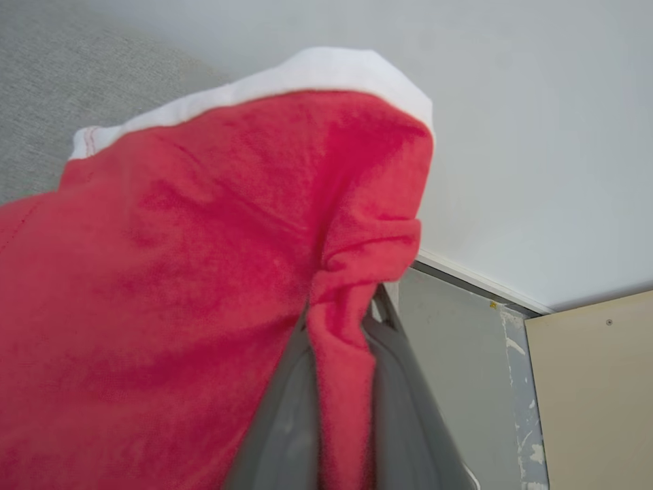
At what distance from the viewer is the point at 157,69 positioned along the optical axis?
0.231m

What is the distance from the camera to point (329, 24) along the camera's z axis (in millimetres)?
343

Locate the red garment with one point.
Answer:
[196,273]

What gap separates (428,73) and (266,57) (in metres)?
0.185

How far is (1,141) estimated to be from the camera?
16.0 centimetres

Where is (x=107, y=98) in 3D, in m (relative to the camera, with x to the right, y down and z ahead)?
(-0.126, -0.084, 0.199)

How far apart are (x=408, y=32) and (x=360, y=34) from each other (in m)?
0.050

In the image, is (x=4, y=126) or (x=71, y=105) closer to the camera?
(x=4, y=126)

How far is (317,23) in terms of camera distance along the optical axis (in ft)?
1.131

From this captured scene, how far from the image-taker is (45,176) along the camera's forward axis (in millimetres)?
165

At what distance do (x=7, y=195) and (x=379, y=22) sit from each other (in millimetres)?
331

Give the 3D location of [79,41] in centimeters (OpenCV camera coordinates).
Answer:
(-14.8, -12.2, 20.5)

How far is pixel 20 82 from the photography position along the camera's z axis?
0.574 feet

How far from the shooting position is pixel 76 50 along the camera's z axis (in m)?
0.201

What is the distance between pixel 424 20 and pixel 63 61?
0.964ft

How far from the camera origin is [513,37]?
298 mm
